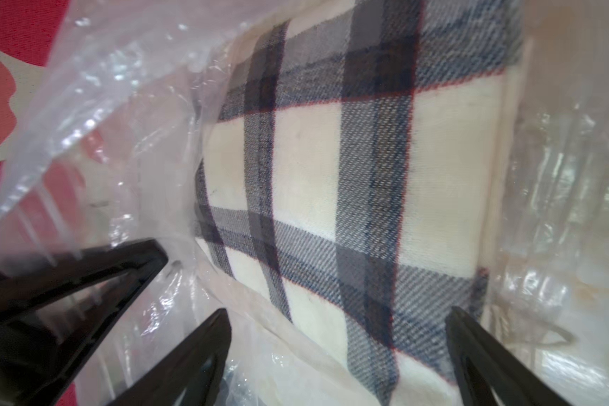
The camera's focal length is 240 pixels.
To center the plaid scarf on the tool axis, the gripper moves 0.6 cm to the right and 2.3 cm up.
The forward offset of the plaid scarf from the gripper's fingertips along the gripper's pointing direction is 8.2 cm.
